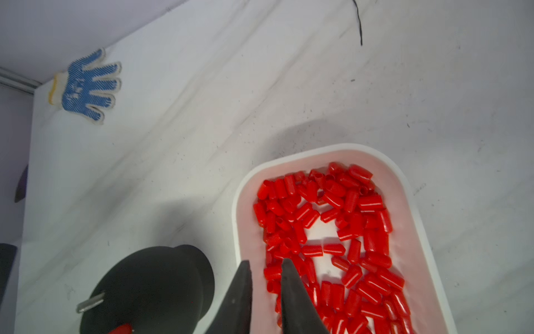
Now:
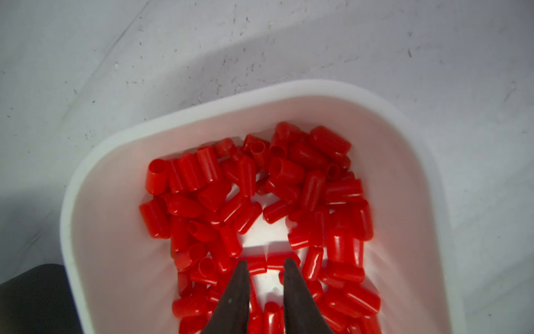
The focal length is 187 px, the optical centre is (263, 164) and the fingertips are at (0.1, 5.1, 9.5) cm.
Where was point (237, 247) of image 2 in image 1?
[304, 237]
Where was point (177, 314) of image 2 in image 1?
[265, 276]
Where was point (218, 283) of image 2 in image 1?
[291, 260]
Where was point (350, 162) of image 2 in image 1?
[374, 184]
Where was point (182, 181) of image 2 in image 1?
[275, 192]
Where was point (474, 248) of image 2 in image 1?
[478, 253]
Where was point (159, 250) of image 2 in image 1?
[257, 234]
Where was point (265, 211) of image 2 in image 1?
[322, 215]
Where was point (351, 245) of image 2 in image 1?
[380, 240]
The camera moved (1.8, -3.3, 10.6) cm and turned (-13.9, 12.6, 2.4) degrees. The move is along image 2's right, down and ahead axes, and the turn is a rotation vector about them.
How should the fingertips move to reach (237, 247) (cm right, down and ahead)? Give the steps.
In image 1: (304, 237)
Lens distortion: small
Without the rotation = (304, 237) rotated by (13.9, -12.6, -2.4) degrees = (263, 186)
Parallax in y = 186 − 247 = -61 px
Pixels from centre = 186 − 164 = 22 px
Depth = (focal length × move down − pixels from centre × move ahead) / parallax = (187 × (-3.3) − 22 × 10.6) / (-61) = (-617.1 − 233.2) / (-61) = -850.3 / (-61) = 13.9 cm
Right of the camera ≈ -1.9 cm
Down from the camera ≈ 5.8 cm
From the fingertips = (right, down, depth) − fingertips = (-1.9, 5.8, 13.9) − (0.1, 5.1, 9.5) = (-2.0, 0.7, 4.4) cm
Would the fingertips close on that exact spot? no
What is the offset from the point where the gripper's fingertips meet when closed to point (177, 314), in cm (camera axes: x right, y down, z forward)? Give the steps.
In image 1: (265, 276)
Lens distortion: small
Without the rotation = (265, 276) rotated by (13.9, -12.6, -2.4) degrees = (229, 223)
Parallax in y = 223 − 314 = -91 px
Pixels from centre = 223 − 164 = 59 px
Depth = (focal length × move down − pixels from centre × move ahead) / parallax = (187 × (-3.3) − 59 × 10.6) / (-91) = (-617.1 − 625.4) / (-91) = -1242.5 / (-91) = 13.7 cm
Right of the camera ≈ -6.3 cm
Down from the camera ≈ 10.3 cm
From the fingertips = (right, down, depth) − fingertips = (-6.3, 10.3, 13.7) − (0.1, 5.1, 9.5) = (-6.4, 5.2, 4.2) cm
Would the fingertips close on that exact spot? no
